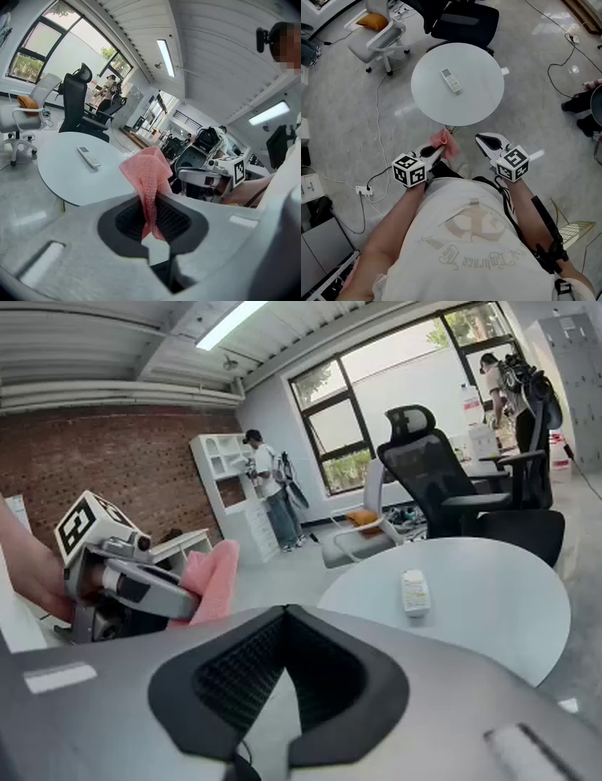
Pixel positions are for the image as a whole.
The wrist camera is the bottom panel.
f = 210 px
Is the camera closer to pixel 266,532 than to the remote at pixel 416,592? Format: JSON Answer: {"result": false}
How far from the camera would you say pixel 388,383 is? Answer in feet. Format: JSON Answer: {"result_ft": 8.2}
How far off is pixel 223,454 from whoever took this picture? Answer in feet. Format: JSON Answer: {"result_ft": 8.7}
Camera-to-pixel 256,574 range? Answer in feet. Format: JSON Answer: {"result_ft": 8.3}
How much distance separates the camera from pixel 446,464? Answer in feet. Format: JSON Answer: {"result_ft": 3.2}
